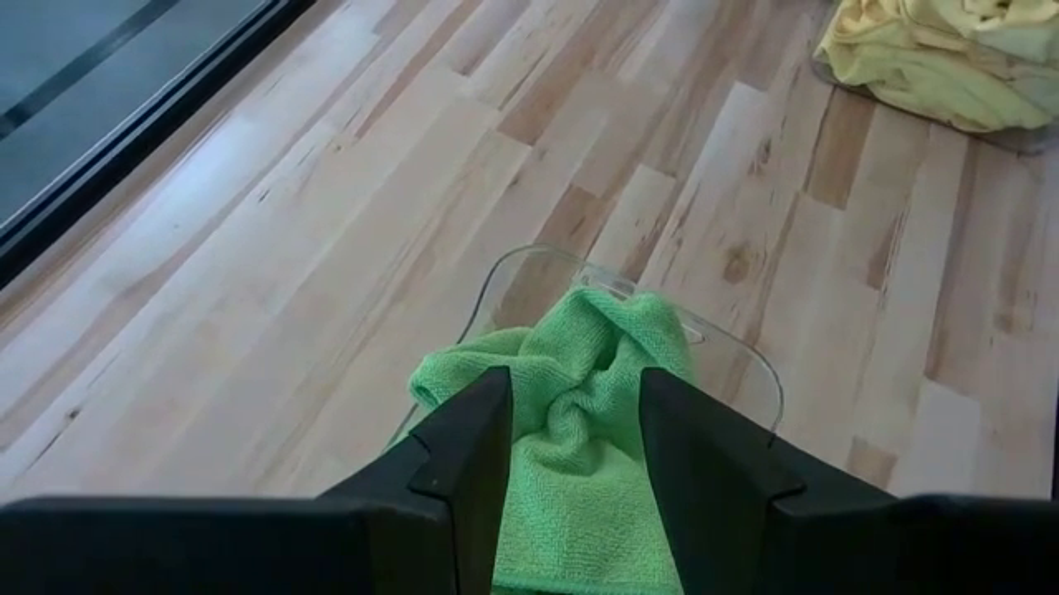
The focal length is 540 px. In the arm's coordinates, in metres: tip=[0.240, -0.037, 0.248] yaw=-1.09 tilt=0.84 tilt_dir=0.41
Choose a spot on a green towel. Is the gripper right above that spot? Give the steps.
Green towel: at (583, 536)
Spot straight below the gripper: (534, 501)
Offset right in the image: about 0.021 m
Offset up in the image: about -0.016 m
Image right, in the arm's axes = (cos(yaw), sin(yaw)) = (cos(-1.09), sin(-1.09)) = (0.462, -0.887)
Image up, in the arm's axes = (-sin(yaw), cos(yaw)) = (0.887, 0.462)
Move = offset right * image right + offset up * image up = 0.021 * (0.462, -0.887) + (-0.016) * (0.887, 0.462) = (-0.004, -0.026) m
Target = tip + move = (0.240, -0.037) + (-0.004, -0.026) = (0.236, -0.063) m
Length of the move = sqrt((-0.004)^2 + (-0.026)^2) = 0.026 m
Lined up (within 0.02 m)? 0.026 >= 0.02, so no
